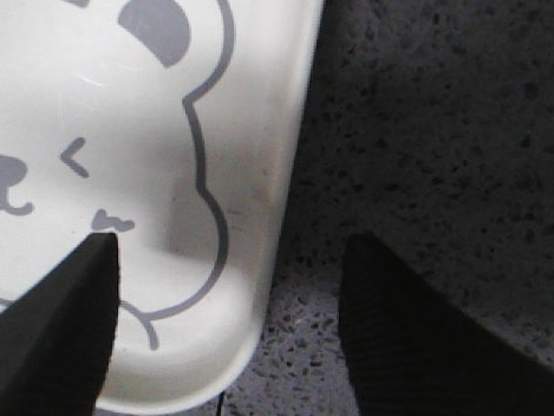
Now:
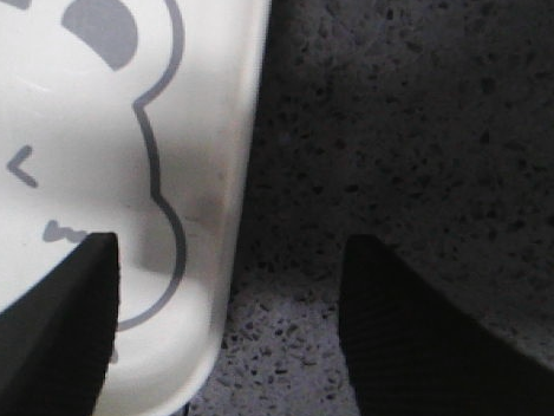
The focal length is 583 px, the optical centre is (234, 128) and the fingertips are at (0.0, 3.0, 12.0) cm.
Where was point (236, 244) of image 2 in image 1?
[279, 237]
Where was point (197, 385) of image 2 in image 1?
[234, 375]
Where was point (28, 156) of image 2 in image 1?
[81, 147]
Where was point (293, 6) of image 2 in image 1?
[341, 9]
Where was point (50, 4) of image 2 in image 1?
[107, 3]
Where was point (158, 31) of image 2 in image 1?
[210, 31]
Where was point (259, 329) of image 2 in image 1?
[295, 321]
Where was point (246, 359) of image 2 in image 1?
[281, 351]
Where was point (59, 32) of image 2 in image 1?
[115, 30]
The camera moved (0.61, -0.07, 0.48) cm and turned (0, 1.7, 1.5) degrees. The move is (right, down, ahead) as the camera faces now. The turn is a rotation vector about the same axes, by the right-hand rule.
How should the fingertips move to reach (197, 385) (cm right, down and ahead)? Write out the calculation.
In image 1: (234, 375)
Lens distortion: small
Corrected for the turn = (234, 375) rotated by (0, -1.7, -1.5) degrees = (223, 375)
Shift in x = 223 - 197 = 26 px
Pixels from centre = 223 - 234 = -11 px
Depth = (focal length * move right - pixels from centre * move ahead) / shift = (583 * 0.61 - (-11) * 0.48) / 26 = (355.63 - (-5.28)) / 26 = 360.91 / 26 = 13.9 cm
Right of the camera = (x - centre x) * depth / focal length = (197 - 234) * 13.9 / 583 = -0.9 cm
Down from the camera = (y - centre y) * depth / focal length = (385 - 128) * 13.9 / 583 = 6.1 cm
From the fingertips = (right, down, depth) - fingertips = (-0.9, 6.1, 13.9) - (0.0, 3.0, 12.0) = (-0.9, 3.1, 1.9) cm
Would closing now pinch that exact spot? no
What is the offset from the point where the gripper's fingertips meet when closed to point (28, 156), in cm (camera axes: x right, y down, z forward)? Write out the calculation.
In image 1: (81, 147)
Lens distortion: small
Corrected for the turn = (81, 147) rotated by (0, -1.7, -1.5) degrees = (63, 151)
Shift in x = 63 - 28 = 35 px
Pixels from centre = 63 - 234 = -171 px
Depth = (focal length * move right - pixels from centre * move ahead) / shift = (583 * 0.61 - (-171) * 0.48) / 35 = (355.63 - (-82.08)) / 35 = 437.71 / 35 = 12.5 cm
Right of the camera = (x - centre x) * depth / focal length = (28 - 234) * 12.5 / 583 = -4.4 cm
Down from the camera = (y - centre y) * depth / focal length = (156 - 128) * 12.5 / 583 = 0.6 cm
From the fingertips = (right, down, depth) - fingertips = (-4.4, 0.6, 12.5) - (0.0, 3.0, 12.0) = (-4.4, -2.4, 0.5) cm
Would closing now pinch that exact spot? no
